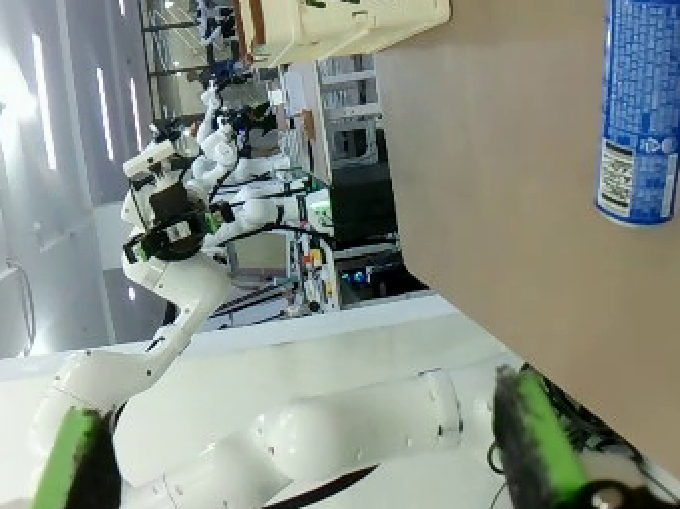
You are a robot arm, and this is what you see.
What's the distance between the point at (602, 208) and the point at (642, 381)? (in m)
0.151 metres
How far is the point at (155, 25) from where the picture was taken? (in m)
5.815 metres
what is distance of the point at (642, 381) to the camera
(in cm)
46.7 centimetres
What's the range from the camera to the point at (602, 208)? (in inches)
15.4 inches
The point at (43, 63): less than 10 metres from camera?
Yes
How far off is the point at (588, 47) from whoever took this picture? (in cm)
46.0 centimetres
